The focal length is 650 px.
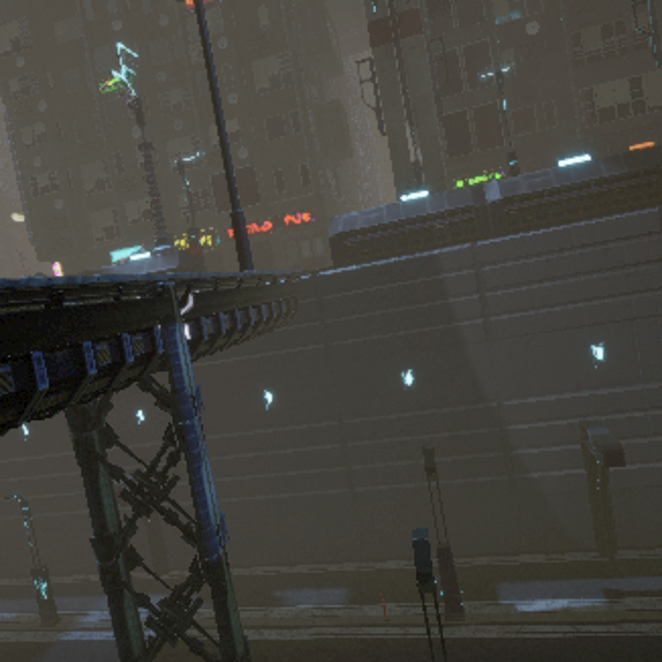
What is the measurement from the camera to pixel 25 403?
8454mm

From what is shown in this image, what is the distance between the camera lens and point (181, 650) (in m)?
21.4

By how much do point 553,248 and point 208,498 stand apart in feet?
53.6

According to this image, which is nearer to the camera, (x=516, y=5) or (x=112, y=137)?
(x=516, y=5)

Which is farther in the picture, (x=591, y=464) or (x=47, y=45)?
(x=47, y=45)

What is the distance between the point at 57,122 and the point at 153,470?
31528 mm

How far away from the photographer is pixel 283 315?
900 inches

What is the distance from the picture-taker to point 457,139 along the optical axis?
34.3 m

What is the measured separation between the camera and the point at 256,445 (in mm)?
27065

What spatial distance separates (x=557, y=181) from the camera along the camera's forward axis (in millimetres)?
25163

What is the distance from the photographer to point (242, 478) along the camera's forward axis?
2733 centimetres

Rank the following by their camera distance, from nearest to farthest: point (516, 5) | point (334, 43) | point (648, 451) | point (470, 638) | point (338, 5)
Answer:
point (470, 638) → point (648, 451) → point (516, 5) → point (334, 43) → point (338, 5)

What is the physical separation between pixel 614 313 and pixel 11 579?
28.9m

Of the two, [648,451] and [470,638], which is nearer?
[470,638]

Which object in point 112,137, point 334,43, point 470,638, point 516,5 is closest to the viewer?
point 470,638

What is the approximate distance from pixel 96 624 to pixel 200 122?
86.2ft

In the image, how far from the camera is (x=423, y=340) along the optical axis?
84.1 feet

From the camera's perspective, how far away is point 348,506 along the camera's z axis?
26707 mm

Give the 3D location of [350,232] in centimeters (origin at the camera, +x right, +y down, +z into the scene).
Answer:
(52, -387, 2633)

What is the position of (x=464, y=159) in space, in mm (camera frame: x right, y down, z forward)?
(6253, -8505, 34136)

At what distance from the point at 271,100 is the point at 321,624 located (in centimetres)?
2758

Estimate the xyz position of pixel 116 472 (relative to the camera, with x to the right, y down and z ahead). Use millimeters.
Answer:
(-4832, 3152, 13804)

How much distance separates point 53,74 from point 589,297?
3313 centimetres
